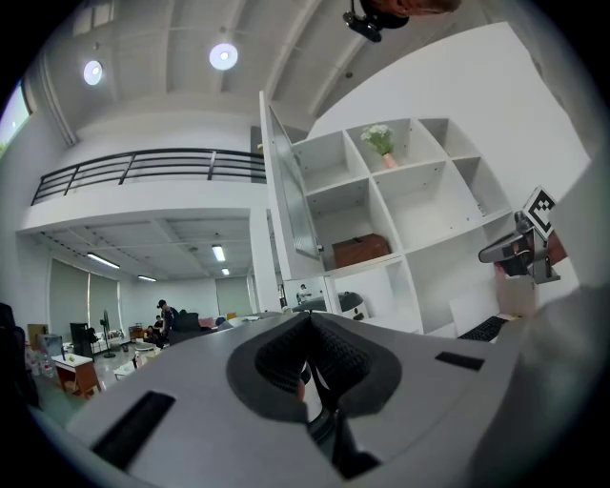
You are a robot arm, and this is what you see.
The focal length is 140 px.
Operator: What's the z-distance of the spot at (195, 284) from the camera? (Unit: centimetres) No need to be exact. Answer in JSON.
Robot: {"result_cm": 449}
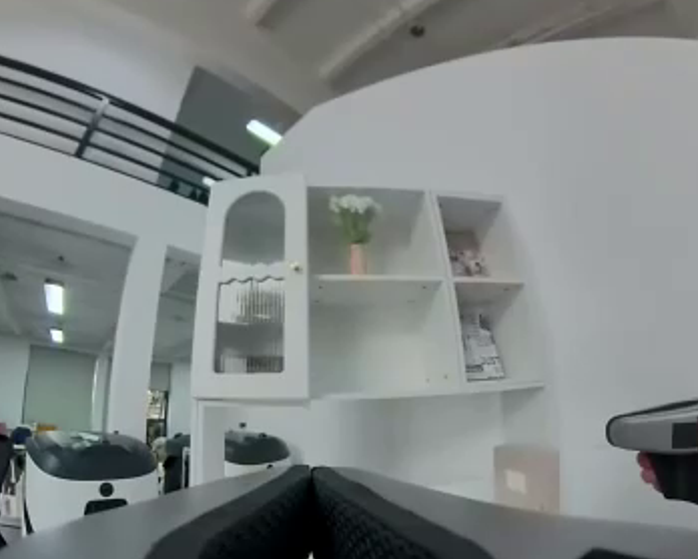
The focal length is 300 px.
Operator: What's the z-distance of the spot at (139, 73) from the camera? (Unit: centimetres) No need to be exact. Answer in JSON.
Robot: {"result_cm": 237}
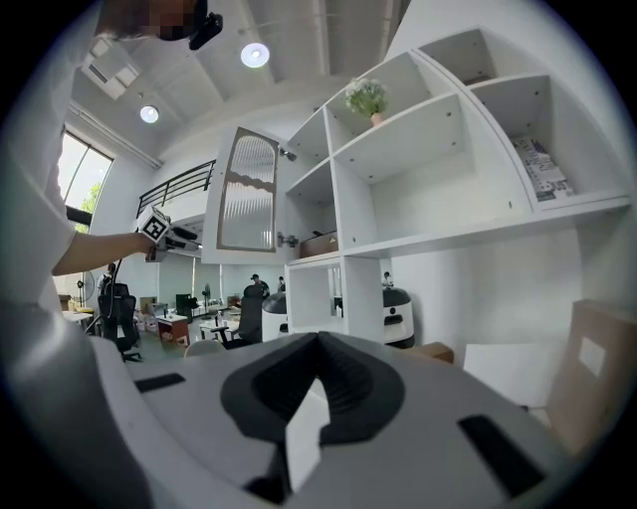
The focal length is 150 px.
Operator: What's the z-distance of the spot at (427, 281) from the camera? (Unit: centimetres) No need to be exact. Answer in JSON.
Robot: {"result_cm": 103}
